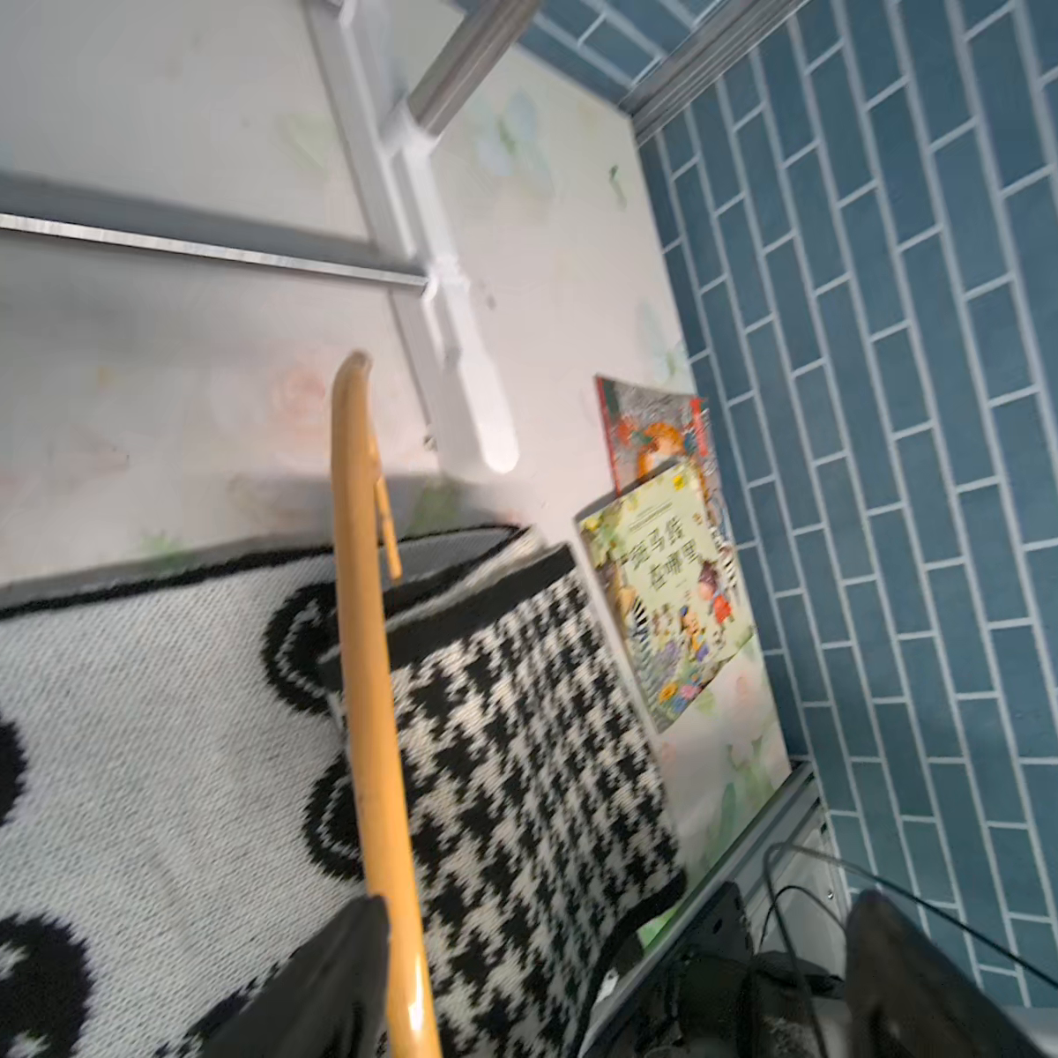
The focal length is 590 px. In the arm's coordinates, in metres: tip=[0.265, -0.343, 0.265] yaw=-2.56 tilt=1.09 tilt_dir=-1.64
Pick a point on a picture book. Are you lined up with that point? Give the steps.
Picture book: pixel (666, 567)
Spot straight below the gripper: (185, 824)
Offset right in the image ≈ 0.335 m
Offset up in the image ≈ 0.180 m
Image right, in the arm's axes = (cos(yaw), sin(yaw)) = (cos(-2.56), sin(-2.56)) = (-0.836, -0.549)
Image up, in the arm's axes = (-sin(yaw), cos(yaw)) = (0.549, -0.836)
Move = offset right · image right + offset up · image up = 0.335 · (-0.836, -0.549) + 0.180 · (0.549, -0.836) = (-0.181, -0.334) m
Goal = tip + move = (0.265, -0.343) + (-0.181, -0.334) = (0.084, -0.677) m
Distance to move = √((-0.181)² + (-0.334)²) = 0.380 m
Lined up (within 0.02 m)? 0.380 ≥ 0.02, so no
